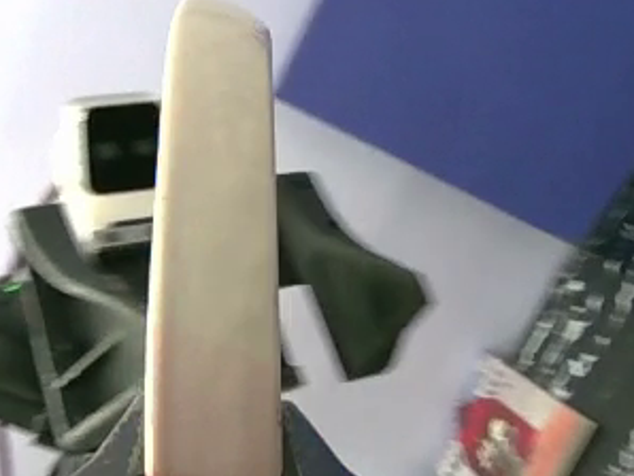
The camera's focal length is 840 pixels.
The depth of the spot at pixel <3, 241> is 74 cm.
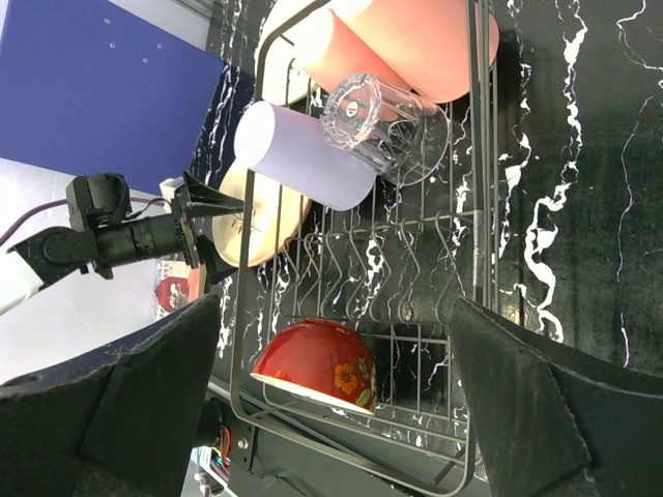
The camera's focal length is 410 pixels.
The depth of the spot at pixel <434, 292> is 38 cm.
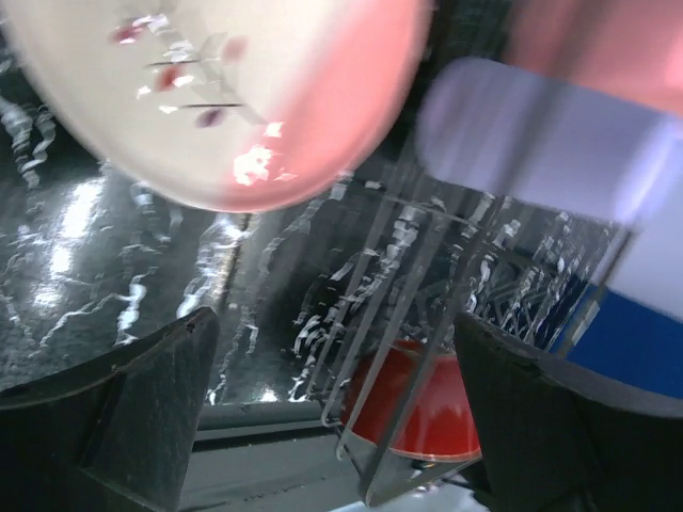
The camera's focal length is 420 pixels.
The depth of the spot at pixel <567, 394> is 8 cm.
